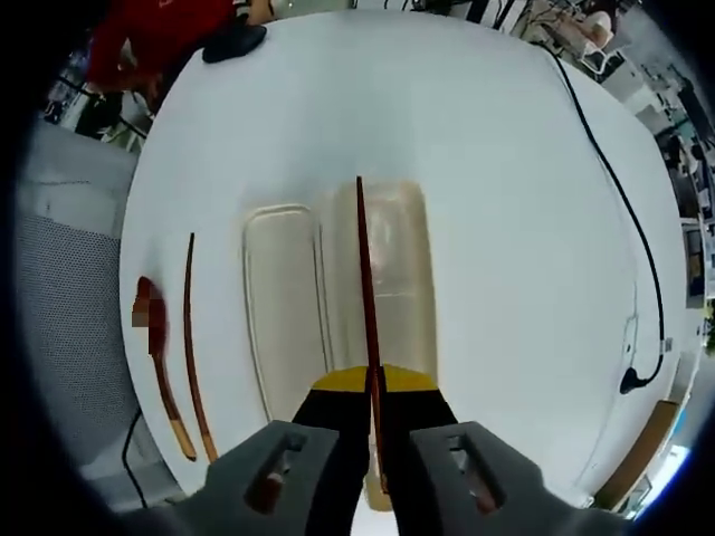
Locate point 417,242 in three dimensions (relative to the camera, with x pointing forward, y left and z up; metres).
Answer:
(0.147, -0.030, 0.012)

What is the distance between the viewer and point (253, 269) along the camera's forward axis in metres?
0.145

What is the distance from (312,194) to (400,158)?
0.067 metres

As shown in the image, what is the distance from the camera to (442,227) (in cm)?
15.1

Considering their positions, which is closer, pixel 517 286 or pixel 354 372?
pixel 354 372

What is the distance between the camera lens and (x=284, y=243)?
0.483ft

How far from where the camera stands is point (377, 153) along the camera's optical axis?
0.512 ft

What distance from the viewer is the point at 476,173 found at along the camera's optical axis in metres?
0.156

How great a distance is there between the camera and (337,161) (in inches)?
6.09

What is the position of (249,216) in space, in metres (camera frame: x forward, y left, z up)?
(0.149, 0.084, 0.032)

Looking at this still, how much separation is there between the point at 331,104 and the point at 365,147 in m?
0.055

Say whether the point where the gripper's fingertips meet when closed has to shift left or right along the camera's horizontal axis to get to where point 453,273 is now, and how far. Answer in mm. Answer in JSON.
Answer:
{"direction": "right", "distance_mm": 43}

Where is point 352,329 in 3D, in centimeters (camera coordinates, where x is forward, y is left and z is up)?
(13.8, 1.0, -4.1)

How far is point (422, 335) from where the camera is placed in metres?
0.138

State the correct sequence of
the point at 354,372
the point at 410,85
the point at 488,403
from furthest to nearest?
the point at 410,85
the point at 488,403
the point at 354,372

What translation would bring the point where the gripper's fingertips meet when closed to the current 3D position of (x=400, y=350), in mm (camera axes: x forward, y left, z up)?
(8, -8, 2)

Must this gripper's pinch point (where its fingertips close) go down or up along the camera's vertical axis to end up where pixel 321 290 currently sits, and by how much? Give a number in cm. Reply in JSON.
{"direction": "up", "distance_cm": 3.8}

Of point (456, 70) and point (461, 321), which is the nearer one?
point (461, 321)

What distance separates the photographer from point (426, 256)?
147mm

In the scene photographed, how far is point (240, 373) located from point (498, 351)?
185 millimetres

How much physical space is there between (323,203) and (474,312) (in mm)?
124

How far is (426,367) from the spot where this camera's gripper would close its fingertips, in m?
0.030

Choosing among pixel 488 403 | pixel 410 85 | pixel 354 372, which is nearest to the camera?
pixel 354 372

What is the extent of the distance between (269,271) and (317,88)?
16.1 cm

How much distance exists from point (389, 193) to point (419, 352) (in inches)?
4.07

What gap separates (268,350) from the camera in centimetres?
13.9
